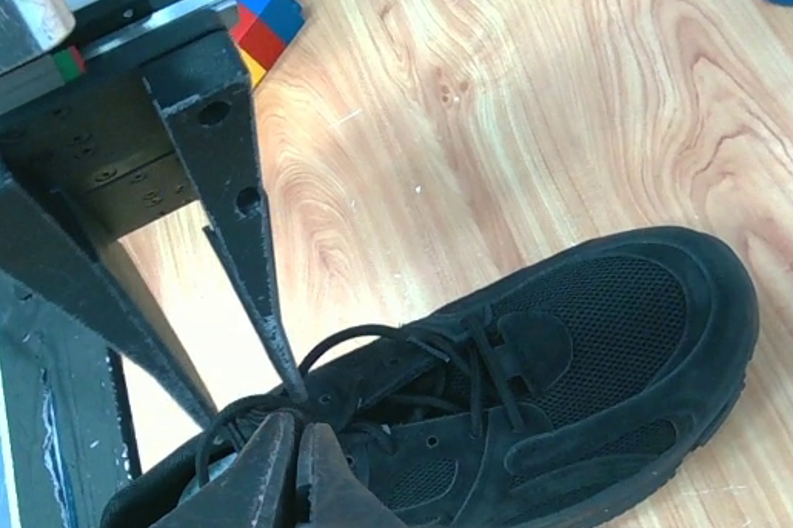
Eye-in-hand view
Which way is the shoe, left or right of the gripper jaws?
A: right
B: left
A

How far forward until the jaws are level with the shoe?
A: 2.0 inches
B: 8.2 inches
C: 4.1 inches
A

